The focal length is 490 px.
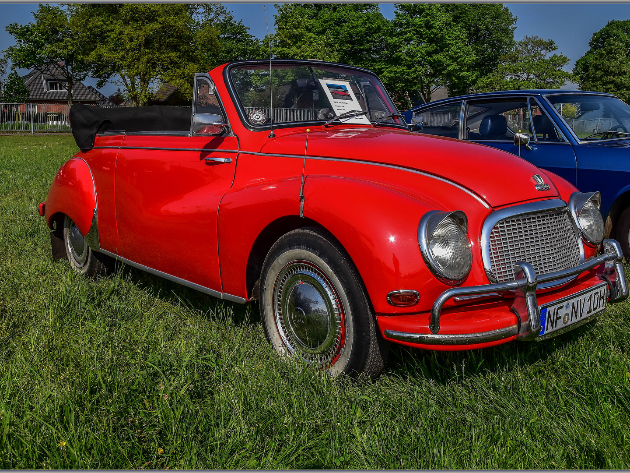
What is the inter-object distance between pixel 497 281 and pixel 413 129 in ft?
6.71

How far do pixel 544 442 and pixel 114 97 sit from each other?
67.7 m

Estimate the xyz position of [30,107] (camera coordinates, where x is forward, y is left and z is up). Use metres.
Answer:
(28.72, 16.44, 7.48)

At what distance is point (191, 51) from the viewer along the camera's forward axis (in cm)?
3506

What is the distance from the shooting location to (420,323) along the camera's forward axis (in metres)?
2.20

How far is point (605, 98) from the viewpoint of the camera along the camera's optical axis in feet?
18.4

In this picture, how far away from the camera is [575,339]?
293cm

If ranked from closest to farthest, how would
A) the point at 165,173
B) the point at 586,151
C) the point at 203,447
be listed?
the point at 203,447 < the point at 165,173 < the point at 586,151

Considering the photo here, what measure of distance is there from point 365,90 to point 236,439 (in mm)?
2819

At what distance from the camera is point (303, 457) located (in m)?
2.00

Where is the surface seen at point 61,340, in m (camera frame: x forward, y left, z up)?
(2.97, 1.52, -0.62)

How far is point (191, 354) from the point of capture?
8.81 feet

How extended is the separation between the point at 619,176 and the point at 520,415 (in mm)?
3372

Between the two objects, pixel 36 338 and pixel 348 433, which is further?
pixel 36 338

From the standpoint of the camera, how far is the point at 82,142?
4591 mm

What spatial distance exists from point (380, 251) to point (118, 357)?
162 cm

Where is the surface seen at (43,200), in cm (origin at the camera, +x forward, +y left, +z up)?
(754, 413, 55)

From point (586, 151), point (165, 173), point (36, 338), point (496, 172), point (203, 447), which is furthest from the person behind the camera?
point (586, 151)

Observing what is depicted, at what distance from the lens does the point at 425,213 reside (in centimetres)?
221

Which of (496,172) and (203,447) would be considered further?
(496,172)

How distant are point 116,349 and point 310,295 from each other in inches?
48.6

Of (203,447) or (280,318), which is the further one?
(280,318)

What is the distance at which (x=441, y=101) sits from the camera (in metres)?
6.40
